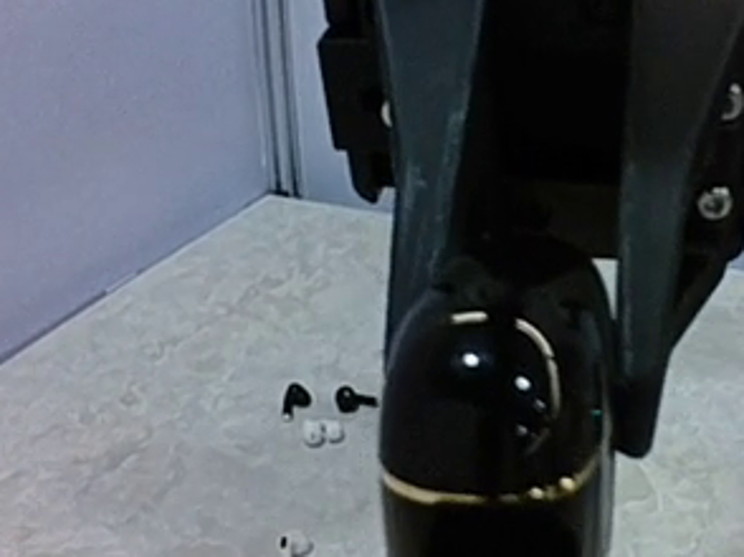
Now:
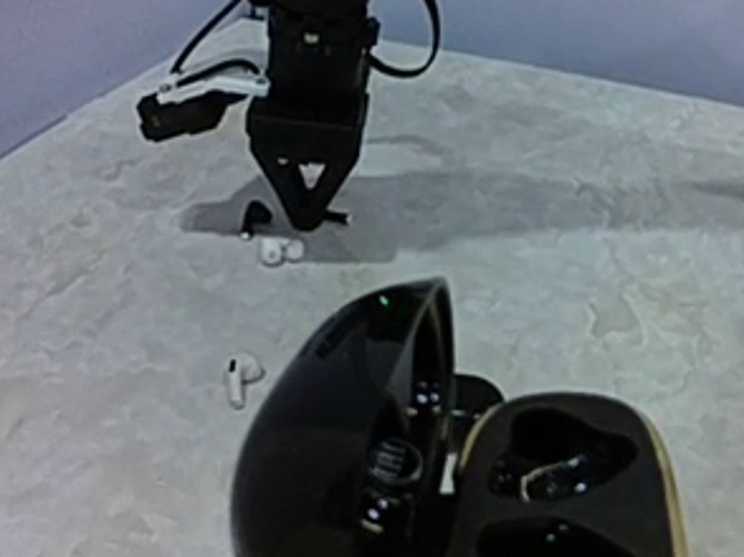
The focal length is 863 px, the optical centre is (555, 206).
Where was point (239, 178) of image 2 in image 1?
[277, 359]
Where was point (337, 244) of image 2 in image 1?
[372, 426]
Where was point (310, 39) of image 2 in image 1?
moved
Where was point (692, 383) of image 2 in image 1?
[704, 545]
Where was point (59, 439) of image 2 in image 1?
out of view
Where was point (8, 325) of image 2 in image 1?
[68, 499]
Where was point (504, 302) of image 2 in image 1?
hidden
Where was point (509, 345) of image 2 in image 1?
hidden
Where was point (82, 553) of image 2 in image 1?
out of view
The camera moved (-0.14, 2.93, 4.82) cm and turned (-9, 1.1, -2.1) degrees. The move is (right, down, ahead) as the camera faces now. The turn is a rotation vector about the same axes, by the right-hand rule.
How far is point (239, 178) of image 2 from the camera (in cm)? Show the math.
Match in image 1: (277, 359)
Lens distortion: too large to triangulate
Estimated depth ≈ 59.9 cm
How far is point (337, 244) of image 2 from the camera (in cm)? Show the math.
Match in image 1: (372, 426)
Lens distortion: too large to triangulate
Estimated depth ≈ 53.9 cm
